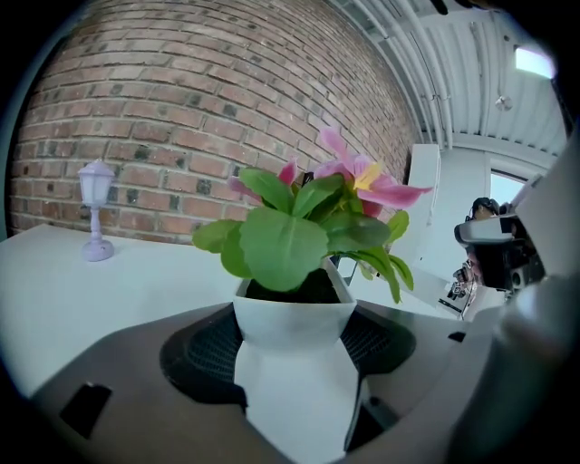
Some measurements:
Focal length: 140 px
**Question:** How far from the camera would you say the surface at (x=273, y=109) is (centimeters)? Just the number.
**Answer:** 35.7

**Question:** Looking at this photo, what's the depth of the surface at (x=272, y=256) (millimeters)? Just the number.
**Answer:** 46

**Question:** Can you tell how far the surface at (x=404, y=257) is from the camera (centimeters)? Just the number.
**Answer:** 102.4

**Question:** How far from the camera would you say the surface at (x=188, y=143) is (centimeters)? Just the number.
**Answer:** 27.5

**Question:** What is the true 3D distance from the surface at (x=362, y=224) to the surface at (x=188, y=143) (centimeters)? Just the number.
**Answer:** 43.9

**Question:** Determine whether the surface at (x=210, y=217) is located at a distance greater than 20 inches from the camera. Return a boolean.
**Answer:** false

